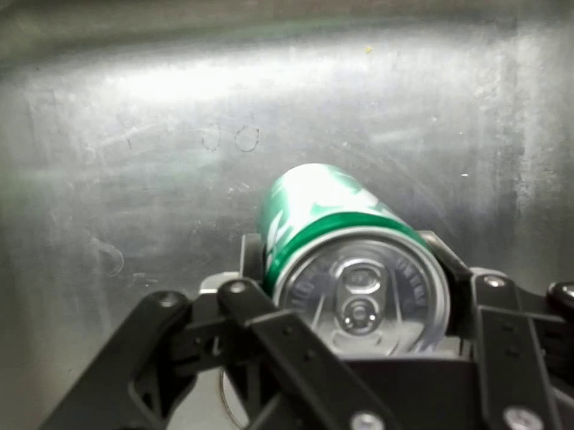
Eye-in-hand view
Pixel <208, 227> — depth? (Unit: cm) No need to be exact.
29 centimetres.
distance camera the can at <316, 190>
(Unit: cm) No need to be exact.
17 centimetres.
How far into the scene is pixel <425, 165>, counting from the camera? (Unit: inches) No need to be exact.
12 inches.
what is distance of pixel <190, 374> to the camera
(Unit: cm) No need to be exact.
12 centimetres.
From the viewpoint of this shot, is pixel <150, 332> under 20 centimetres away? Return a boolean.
True
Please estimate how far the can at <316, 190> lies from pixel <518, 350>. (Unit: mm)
96 millimetres.
